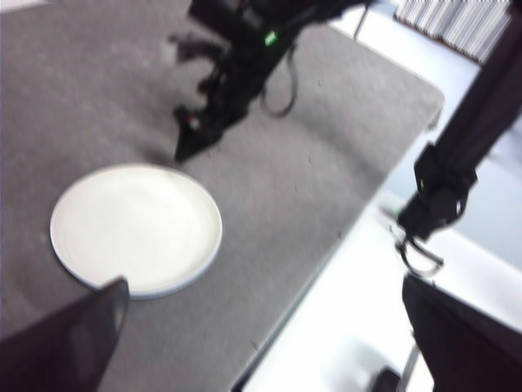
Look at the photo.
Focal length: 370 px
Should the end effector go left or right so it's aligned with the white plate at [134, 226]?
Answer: Hmm, left.
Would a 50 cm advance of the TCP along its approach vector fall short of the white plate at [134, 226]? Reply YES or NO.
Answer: NO.
